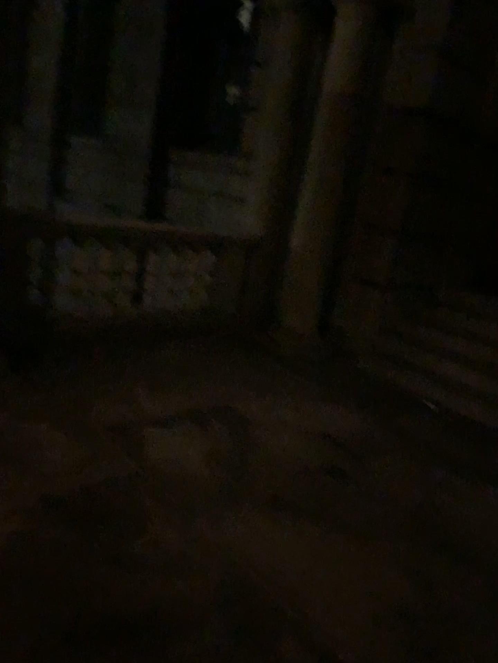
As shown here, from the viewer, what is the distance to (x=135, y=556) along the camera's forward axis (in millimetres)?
2160

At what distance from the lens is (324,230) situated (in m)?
4.89

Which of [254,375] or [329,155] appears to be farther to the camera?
[329,155]

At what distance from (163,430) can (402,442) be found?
158 centimetres

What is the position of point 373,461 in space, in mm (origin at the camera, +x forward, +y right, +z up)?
(3332, 761, -831)

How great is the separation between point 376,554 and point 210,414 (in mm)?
1482

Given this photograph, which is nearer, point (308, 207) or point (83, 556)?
point (83, 556)

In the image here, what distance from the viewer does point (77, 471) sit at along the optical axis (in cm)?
269

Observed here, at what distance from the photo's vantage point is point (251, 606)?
201cm

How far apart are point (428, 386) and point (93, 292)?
9.46 feet

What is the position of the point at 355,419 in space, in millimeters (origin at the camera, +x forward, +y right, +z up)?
(3924, 766, -682)

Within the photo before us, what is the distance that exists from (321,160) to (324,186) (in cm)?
23

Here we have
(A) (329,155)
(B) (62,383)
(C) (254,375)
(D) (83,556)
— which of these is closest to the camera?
(D) (83,556)

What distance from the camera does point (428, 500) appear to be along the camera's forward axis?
2998 mm

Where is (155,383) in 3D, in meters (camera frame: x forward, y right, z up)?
(3.95, -0.67, -0.43)

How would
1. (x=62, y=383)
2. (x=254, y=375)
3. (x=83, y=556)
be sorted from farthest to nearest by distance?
(x=254, y=375)
(x=62, y=383)
(x=83, y=556)

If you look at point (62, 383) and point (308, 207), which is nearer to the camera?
point (62, 383)

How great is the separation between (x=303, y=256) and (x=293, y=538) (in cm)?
299

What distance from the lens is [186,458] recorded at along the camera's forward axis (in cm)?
299

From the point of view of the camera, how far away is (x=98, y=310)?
4.52 meters

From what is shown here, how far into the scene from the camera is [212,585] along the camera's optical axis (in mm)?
2080

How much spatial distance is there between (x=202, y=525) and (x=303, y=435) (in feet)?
4.12

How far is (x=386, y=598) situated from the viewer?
2172 mm
